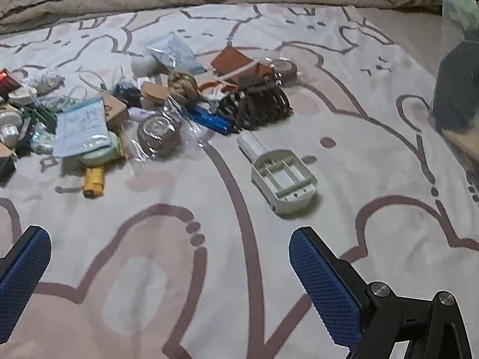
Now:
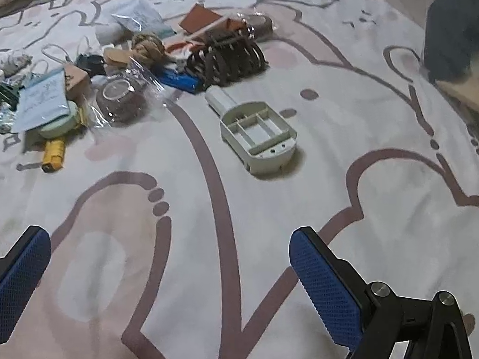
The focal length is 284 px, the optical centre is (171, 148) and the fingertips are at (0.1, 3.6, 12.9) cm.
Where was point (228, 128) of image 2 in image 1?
[258, 172]
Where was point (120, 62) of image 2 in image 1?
[157, 98]
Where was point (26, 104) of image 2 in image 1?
[66, 130]
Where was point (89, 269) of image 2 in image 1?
[133, 289]
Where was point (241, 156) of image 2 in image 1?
[268, 198]
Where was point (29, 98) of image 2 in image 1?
[68, 123]
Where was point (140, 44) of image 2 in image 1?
[178, 82]
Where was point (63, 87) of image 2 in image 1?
[104, 117]
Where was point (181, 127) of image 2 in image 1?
[215, 166]
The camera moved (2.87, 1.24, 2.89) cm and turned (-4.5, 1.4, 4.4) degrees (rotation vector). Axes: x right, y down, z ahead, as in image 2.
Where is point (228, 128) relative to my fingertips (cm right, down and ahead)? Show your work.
Same point in image 1: (258, 172)
Lens distortion: too large to triangulate
Depth ≈ 22.1 cm
Right of the camera = (x - centre x) · depth / focal length = (228 - 171) · 22.1 / 284 = 4.4 cm
Down from the camera = (y - centre y) · depth / focal length = (128 - 148) · 22.1 / 284 = -1.6 cm
From the fingertips = (right, down, depth) - fingertips = (4.4, -1.6, 22.1) - (0.1, 3.6, 12.9) = (4.3, -5.2, 9.2) cm
Would closing now pinch that exact spot? no
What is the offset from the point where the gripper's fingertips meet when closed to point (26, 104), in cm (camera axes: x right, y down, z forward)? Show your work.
Same point in image 1: (66, 130)
Lens distortion: too large to triangulate
Depth ≈ 29.2 cm
Right of the camera ≈ -16.6 cm
Down from the camera ≈ -5.0 cm
From the fingertips = (right, down, depth) - fingertips = (-16.6, -5.0, 29.2) - (0.1, 3.6, 12.9) = (-16.7, -8.6, 16.3) cm
Would closing now pinch that exact spot? no
